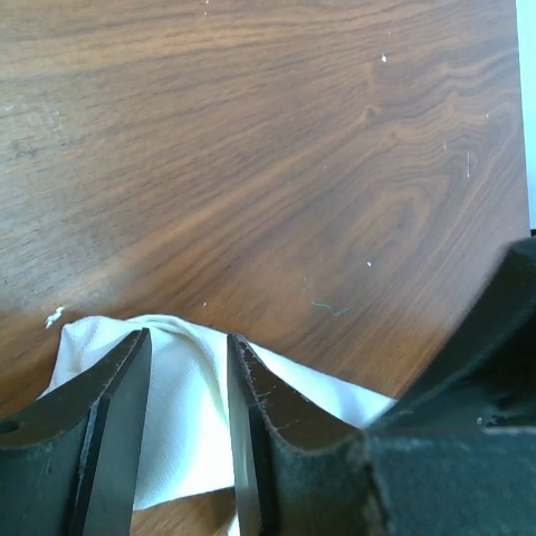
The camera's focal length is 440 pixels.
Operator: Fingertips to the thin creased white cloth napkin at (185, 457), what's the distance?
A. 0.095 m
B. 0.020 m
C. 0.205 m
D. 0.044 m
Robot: D
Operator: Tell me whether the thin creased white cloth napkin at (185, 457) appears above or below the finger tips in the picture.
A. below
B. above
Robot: A
